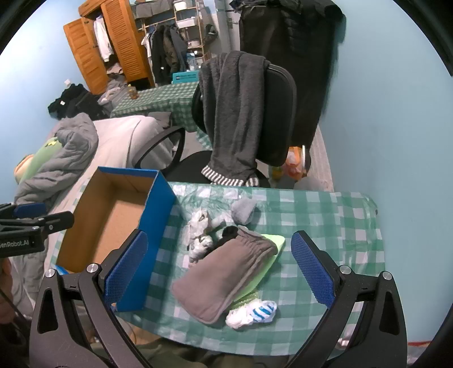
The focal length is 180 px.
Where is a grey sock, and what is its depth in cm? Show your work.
Pixel: (243, 209)
Edges: (237, 223), (246, 197)
Size in pixels = sqrt((246 - 237)**2 + (223 - 197)**2) = 28 px
Actual size ~ 5.9 cm
Depth = focal length * actual size / size in pixels = 180 * 5.9 / 28 = 37.9 cm
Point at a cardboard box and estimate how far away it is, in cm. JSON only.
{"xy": [120, 201], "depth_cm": 46.0}
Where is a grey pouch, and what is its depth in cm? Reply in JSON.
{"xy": [206, 289], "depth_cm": 26.3}
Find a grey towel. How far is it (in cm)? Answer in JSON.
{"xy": [233, 76], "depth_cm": 52.0}
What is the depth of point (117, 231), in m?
0.407
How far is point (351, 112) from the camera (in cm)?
49.8
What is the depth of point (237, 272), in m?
0.269
